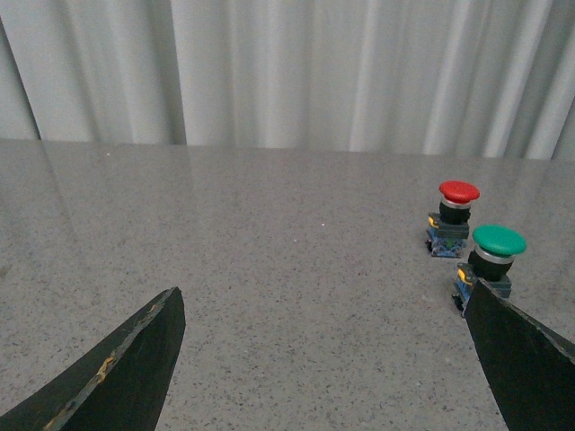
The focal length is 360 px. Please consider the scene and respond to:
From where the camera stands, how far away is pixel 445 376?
25.2 centimetres

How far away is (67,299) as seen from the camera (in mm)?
318

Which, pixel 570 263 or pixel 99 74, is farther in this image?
pixel 99 74

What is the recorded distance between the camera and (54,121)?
0.70 m

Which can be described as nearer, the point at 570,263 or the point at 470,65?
the point at 570,263

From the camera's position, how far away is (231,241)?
405 mm

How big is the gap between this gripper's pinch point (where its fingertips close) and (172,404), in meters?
0.18

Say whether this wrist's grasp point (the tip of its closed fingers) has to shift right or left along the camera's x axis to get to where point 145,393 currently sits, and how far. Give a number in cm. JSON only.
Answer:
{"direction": "left", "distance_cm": 4.0}

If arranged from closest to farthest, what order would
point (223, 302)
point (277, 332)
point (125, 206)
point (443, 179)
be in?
point (277, 332) < point (223, 302) < point (125, 206) < point (443, 179)

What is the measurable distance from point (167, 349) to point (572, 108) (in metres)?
0.81

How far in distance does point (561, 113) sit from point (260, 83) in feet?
1.77

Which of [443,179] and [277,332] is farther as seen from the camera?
[443,179]

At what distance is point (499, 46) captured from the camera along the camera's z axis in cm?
60.9

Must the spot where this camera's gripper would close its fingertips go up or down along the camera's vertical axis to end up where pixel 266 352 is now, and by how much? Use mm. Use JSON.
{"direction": "down", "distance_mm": 78}

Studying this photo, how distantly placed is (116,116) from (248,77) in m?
0.27

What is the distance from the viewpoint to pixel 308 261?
37.3cm

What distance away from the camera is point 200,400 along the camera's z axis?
0.768ft

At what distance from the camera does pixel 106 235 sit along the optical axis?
0.41 meters

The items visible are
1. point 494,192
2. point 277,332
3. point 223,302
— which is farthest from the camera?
point 494,192

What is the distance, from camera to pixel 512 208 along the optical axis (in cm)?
48.8

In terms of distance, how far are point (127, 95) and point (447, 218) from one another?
59.3cm

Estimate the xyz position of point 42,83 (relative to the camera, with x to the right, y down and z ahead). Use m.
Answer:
(-0.452, -0.253, 0.657)

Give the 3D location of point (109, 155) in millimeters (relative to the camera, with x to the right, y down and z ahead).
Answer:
(-331, -121, 664)

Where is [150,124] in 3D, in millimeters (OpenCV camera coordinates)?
(-262, -185, 686)

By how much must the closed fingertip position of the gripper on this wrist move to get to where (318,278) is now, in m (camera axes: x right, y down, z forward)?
(0.021, 0.035, 0.247)

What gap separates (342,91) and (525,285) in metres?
0.44

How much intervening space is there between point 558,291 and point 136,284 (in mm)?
401
